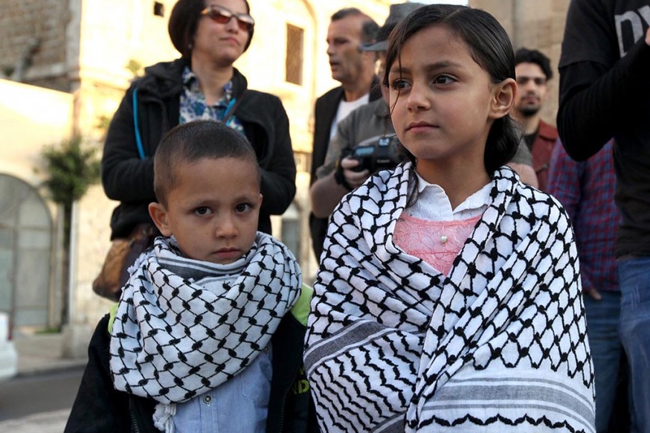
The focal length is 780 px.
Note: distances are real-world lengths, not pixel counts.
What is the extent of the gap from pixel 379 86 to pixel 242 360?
1420 mm

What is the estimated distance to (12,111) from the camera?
1385 centimetres

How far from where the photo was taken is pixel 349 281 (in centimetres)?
174

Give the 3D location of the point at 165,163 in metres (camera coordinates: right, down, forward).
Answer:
(-0.44, -0.15, 2.16)

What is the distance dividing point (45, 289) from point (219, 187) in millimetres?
13873

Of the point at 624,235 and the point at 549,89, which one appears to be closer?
the point at 624,235

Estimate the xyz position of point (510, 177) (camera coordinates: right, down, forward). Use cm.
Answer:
(43, -9, 179)

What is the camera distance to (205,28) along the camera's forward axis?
3.00m

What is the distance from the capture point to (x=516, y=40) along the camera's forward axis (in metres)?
5.92

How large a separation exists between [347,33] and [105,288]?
1.77 m

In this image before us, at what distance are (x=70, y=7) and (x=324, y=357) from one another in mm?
15169

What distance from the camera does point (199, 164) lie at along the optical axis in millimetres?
2073

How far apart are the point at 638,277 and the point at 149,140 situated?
1743 mm

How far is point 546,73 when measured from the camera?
4350mm

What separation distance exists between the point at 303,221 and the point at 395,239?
758 inches

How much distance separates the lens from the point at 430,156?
5.70ft

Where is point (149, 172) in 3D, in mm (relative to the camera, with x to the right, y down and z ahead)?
(-596, -150, 2689)

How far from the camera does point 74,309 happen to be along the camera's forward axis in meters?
14.6

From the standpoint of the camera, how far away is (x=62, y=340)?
12461 mm

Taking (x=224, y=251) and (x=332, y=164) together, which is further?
(x=332, y=164)

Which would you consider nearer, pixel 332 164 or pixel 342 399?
pixel 342 399

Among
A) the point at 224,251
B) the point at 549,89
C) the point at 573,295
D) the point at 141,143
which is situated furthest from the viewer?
the point at 549,89

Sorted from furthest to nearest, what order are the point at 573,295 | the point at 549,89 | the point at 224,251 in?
1. the point at 549,89
2. the point at 224,251
3. the point at 573,295
